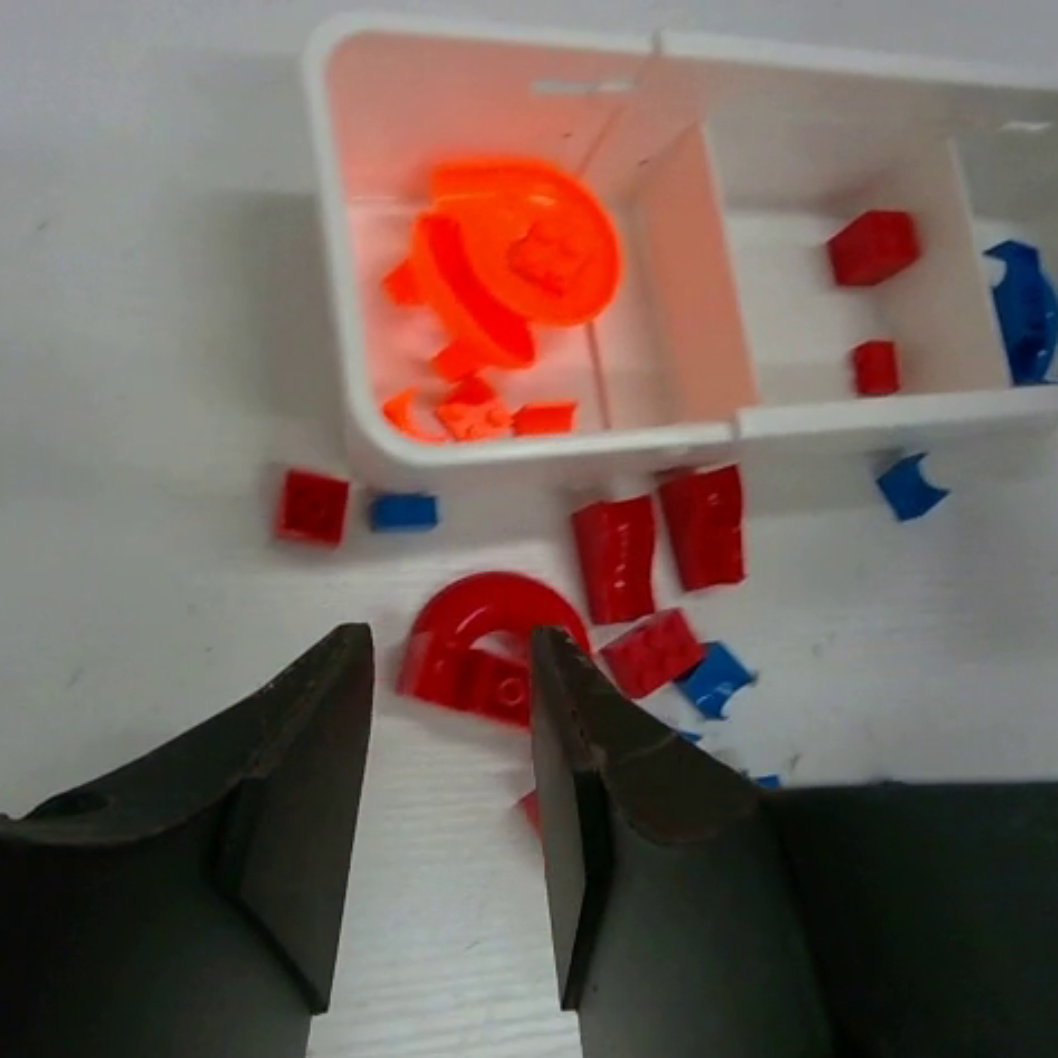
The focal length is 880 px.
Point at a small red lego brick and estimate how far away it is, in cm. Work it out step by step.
Pixel: (876, 246)
Opposite edges: (857, 216), (888, 278)
Apparent size = sqrt((888 - 857)**2 + (278 - 216)**2) = 69 px
True size ~ 2.2 cm
Distance = focal length * true size / apparent size = 880 * 2.2 / 69 = 28.1 cm
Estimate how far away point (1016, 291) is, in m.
0.280
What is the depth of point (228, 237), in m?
0.228
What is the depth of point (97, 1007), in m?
0.054
